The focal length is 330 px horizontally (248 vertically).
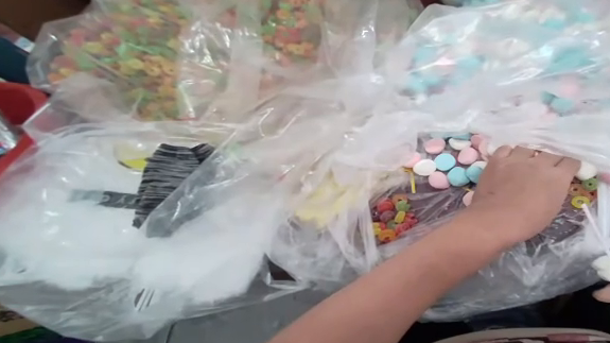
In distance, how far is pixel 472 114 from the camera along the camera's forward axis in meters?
0.271

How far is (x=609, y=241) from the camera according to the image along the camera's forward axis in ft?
0.733

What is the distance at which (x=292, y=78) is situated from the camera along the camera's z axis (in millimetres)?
524

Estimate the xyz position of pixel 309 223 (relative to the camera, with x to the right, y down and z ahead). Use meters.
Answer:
(0.007, 0.075, 0.385)

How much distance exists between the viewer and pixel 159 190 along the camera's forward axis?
390 millimetres

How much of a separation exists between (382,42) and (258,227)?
305 mm

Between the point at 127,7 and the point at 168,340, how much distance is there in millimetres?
1085

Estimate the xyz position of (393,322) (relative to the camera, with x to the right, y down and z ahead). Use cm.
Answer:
(6.1, 14.5, 22.9)

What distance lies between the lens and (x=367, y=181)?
0.355m

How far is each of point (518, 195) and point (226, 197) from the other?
0.853 ft

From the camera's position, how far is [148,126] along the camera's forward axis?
0.406 m

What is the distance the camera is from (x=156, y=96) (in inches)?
22.75

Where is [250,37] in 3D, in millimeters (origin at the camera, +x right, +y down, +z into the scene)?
(-59, -221, 477)

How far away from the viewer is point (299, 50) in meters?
0.534

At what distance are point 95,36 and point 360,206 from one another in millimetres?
473

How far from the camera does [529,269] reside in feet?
0.804
